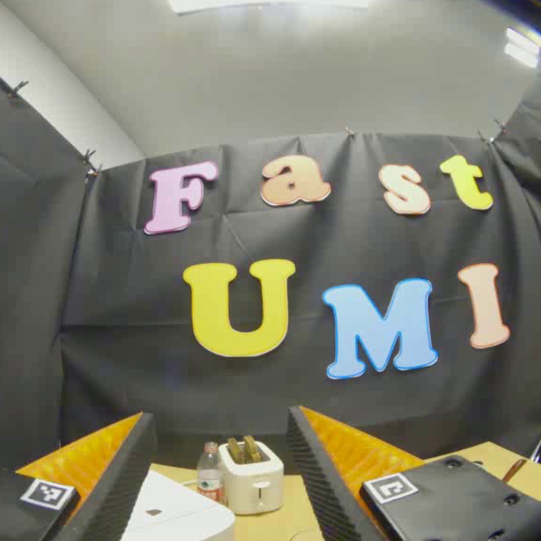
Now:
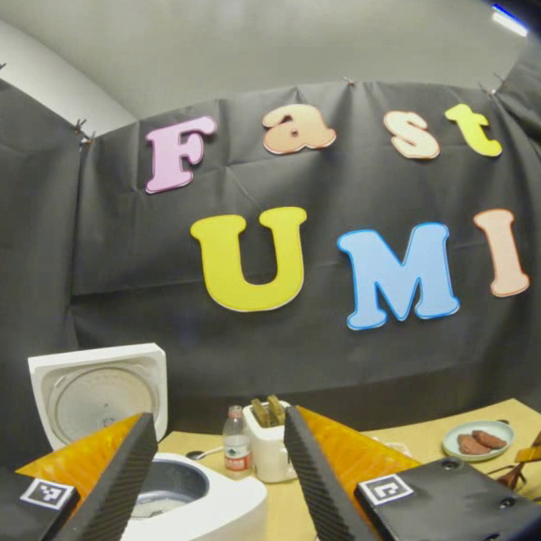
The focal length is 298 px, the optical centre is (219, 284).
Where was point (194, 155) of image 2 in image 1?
[193, 200]
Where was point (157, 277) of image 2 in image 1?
[147, 316]
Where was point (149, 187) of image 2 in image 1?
[147, 228]
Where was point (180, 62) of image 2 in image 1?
[192, 102]
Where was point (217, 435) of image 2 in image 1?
[191, 469]
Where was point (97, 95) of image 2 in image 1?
[110, 128]
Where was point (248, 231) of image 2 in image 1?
[238, 280]
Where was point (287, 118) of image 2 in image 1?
[286, 169]
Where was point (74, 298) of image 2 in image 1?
[64, 327]
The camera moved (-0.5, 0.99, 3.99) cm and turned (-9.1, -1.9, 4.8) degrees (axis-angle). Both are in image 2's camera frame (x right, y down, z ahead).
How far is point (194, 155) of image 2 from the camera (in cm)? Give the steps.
Same point in image 1: (193, 200)
Lens distortion: too large to triangulate
Depth by eye ≈ 107.8 cm
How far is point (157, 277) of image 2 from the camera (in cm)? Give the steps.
Same point in image 1: (147, 316)
Lens distortion: small
Corrected for the turn = (147, 316) rotated by (9.1, 1.9, -4.8) degrees = (159, 274)
Parallax in y = 274 - 277 = -3 px, too small to triangulate
Depth by eye ≈ 102.6 cm
